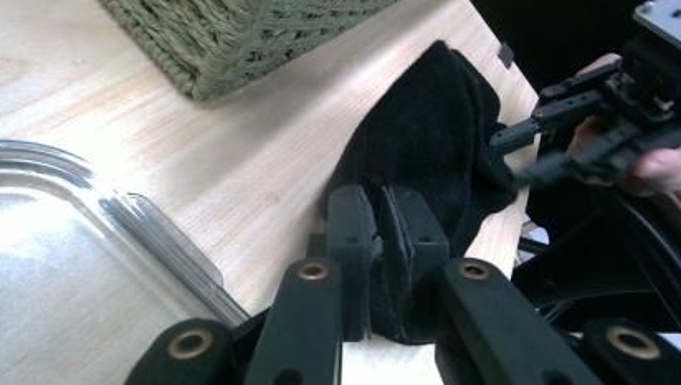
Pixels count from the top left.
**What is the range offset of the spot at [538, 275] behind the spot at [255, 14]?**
about 337 mm

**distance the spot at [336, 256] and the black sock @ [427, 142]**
about 77 mm

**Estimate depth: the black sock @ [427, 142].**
about 139 mm

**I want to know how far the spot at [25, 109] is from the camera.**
about 109 mm

